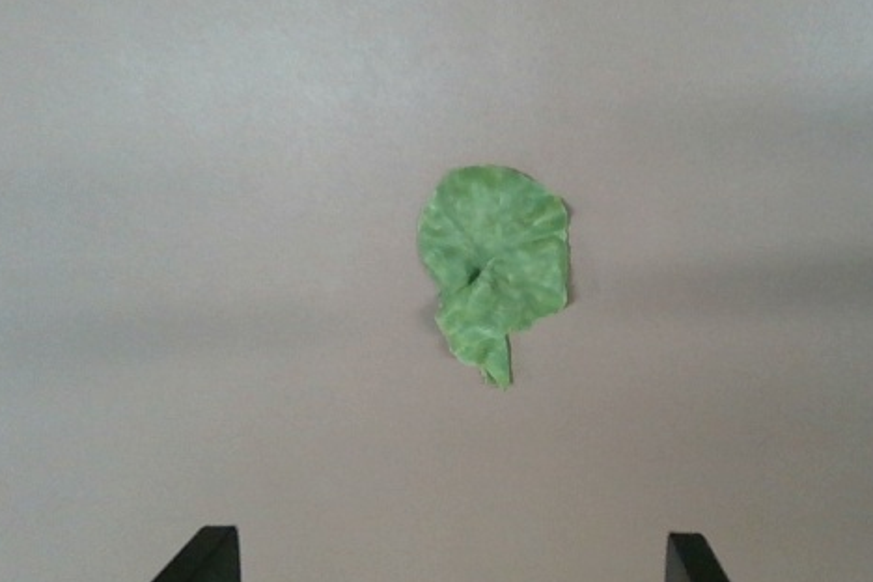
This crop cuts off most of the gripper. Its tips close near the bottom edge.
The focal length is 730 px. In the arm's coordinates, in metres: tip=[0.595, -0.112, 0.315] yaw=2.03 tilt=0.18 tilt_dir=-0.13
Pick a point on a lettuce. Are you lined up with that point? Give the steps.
Lettuce: pixel (495, 265)
Spot straight below the gripper: (531, 277)
Error right in the picture ≈ -0.023 m
Error up in the picture ≈ 0.007 m
Picture right, in the arm's axes = (cos(yaw), sin(yaw)) = (cos(2.03), sin(2.03)) = (-0.443, 0.896)
Picture up, in the arm's axes = (-sin(yaw), cos(yaw)) = (-0.896, -0.443)
Move = error right × picture right + error up × picture up = -0.023 × (-0.443, 0.896) + 0.007 × (-0.896, -0.443) = (0.004, -0.024) m
Goal = tip + move = (0.595, -0.112) + (0.004, -0.024) = (0.599, -0.136) m
Distance to move = √(0.004² + (-0.024)²) = 0.024 m
Lined up (within 0.02 m)? 0.024 ≥ 0.02, so no
